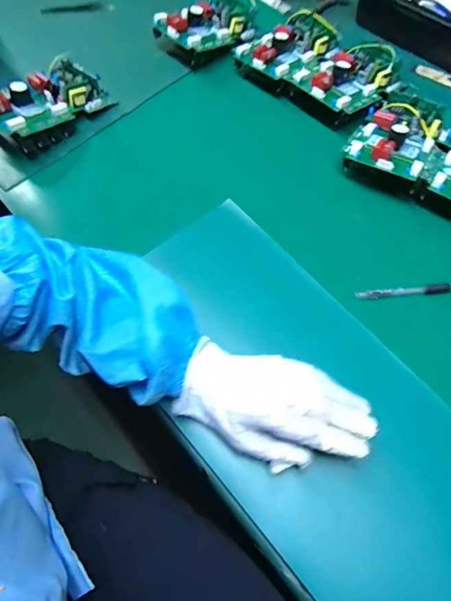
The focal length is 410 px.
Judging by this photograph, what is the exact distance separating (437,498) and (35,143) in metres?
0.652

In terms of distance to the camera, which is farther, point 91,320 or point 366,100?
point 366,100

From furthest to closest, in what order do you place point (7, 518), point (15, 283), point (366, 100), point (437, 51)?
point (437, 51) > point (366, 100) > point (15, 283) > point (7, 518)

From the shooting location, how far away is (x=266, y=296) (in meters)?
0.571

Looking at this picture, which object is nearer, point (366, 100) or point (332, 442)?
point (332, 442)

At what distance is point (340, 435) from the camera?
366mm

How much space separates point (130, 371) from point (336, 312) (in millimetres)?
293

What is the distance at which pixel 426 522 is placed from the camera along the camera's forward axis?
1.428ft

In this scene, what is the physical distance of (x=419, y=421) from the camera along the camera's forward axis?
48.2 centimetres

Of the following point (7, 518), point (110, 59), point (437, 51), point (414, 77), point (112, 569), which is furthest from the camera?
point (110, 59)

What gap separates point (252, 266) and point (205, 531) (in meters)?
0.324

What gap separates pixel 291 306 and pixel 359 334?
0.314 feet

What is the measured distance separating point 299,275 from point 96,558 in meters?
0.401

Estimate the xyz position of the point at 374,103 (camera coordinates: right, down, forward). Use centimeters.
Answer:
(22.2, -29.3, 59.4)

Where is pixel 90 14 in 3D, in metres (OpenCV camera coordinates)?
(-0.262, -0.557, 0.779)

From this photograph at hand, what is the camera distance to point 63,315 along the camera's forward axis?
0.370m

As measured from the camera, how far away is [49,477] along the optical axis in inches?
18.96

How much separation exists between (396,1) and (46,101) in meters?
0.598

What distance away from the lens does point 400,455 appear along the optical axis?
479 mm

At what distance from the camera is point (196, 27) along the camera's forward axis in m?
0.653

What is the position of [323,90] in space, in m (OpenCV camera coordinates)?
(0.142, -0.303, 0.576)

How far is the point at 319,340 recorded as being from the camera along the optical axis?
1.841ft

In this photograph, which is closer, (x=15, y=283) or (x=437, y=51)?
(x=15, y=283)
